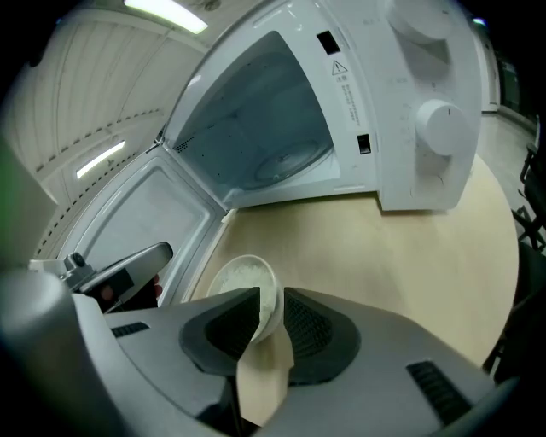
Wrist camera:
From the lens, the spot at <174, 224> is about 23.7cm away.
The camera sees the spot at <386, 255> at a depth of 11.0cm.
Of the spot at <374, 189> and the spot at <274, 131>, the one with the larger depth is the spot at <274, 131>.
